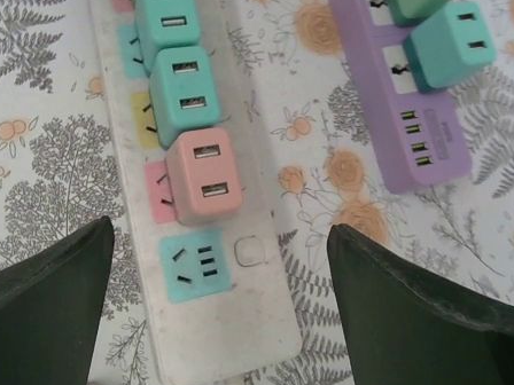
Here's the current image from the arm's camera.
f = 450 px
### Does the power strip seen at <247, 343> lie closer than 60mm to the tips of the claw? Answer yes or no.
no

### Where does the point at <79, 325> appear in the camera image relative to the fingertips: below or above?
below

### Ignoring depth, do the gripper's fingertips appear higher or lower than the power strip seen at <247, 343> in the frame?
higher

